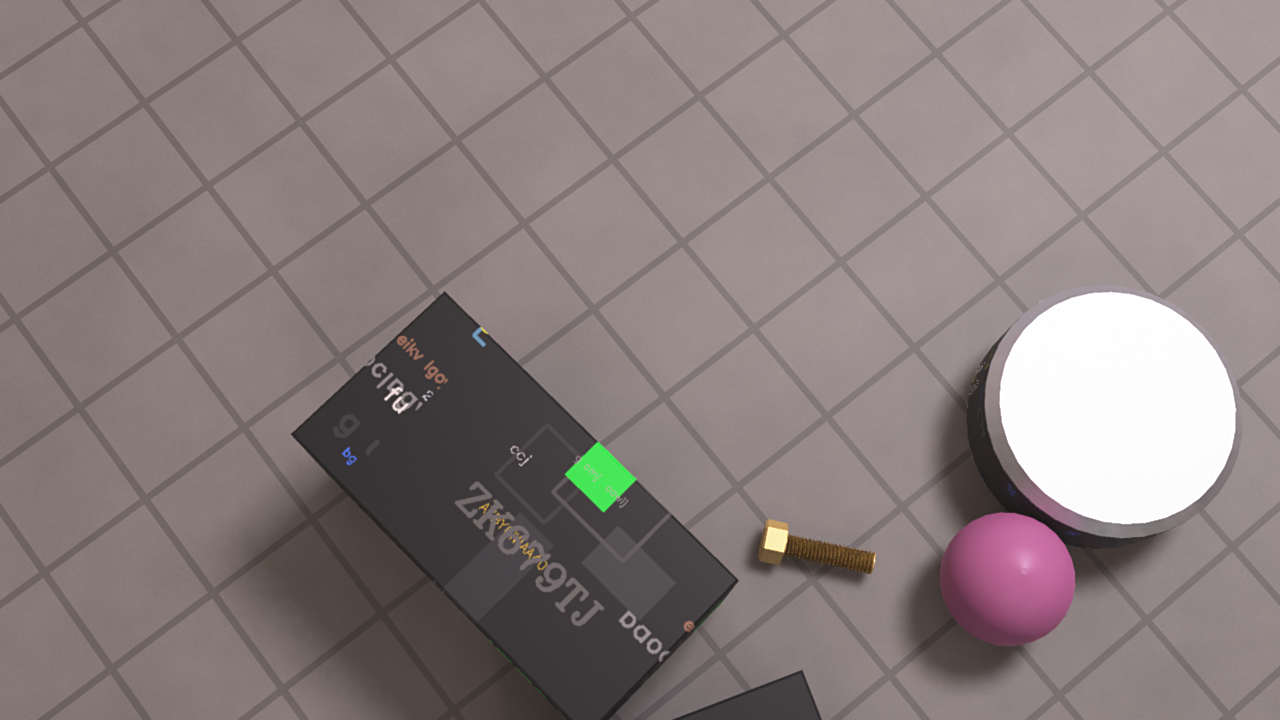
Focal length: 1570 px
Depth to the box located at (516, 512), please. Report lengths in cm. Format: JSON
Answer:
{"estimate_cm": 45.8}
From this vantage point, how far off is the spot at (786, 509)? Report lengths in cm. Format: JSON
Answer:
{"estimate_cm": 53.3}
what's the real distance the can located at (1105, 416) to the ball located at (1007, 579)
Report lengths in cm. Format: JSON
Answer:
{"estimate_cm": 6.6}
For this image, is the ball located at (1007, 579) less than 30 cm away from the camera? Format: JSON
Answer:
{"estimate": false}
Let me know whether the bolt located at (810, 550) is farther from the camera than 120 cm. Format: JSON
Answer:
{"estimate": false}
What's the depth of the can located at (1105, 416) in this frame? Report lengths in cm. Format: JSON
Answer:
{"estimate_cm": 50.8}
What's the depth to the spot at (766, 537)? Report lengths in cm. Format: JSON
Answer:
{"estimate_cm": 51.8}
